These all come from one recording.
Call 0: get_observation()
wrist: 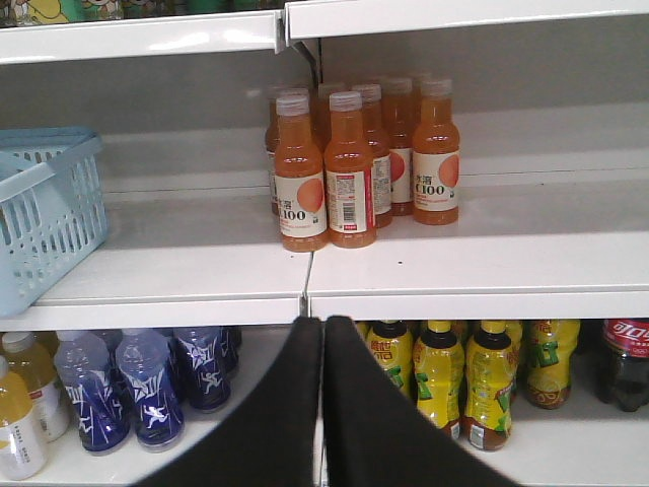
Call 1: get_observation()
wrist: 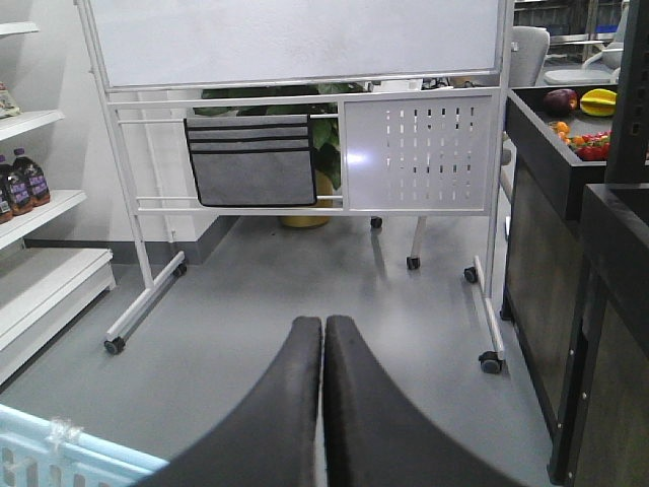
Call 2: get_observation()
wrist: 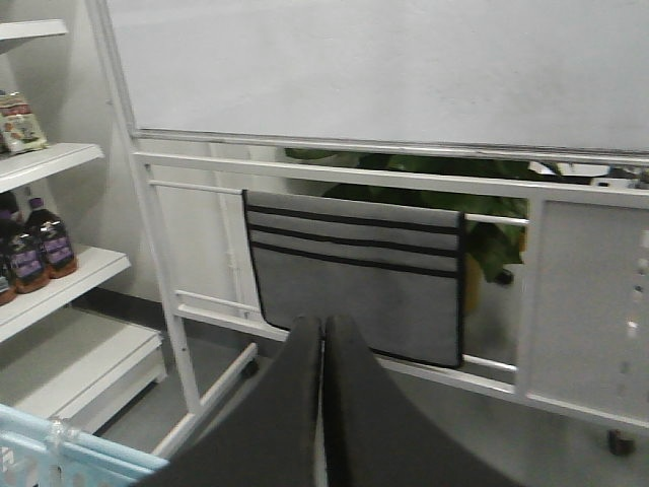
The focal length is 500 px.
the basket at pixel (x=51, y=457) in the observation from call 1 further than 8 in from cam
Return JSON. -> {"value": true}
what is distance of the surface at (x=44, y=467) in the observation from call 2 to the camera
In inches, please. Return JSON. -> {"value_in": 12.1}
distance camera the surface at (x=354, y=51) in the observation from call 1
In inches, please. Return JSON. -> {"value_in": 55.5}
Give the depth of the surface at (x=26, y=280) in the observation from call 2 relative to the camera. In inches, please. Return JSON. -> {"value_in": 47.4}
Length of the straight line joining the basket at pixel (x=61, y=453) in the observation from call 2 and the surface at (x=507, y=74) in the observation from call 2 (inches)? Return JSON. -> {"value_in": 24.4}
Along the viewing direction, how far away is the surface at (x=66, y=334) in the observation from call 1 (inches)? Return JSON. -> {"value_in": 70.6}
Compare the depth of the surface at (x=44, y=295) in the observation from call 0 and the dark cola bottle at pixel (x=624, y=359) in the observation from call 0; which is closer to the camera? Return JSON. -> {"value": "surface at (x=44, y=295) in the observation from call 0"}
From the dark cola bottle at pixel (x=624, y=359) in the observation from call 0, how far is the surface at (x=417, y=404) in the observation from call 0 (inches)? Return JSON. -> {"value_in": 11.8}
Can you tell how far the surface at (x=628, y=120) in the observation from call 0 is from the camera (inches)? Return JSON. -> {"value_in": 30.9}
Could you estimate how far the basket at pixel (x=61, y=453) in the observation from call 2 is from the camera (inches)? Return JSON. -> {"value_in": 12.0}
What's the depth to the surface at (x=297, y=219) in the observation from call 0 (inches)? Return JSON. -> {"value_in": 25.4}
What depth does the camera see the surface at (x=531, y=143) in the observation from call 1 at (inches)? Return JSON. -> {"value_in": 44.2}
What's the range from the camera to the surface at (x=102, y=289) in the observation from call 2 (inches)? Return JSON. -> {"value_in": 70.9}
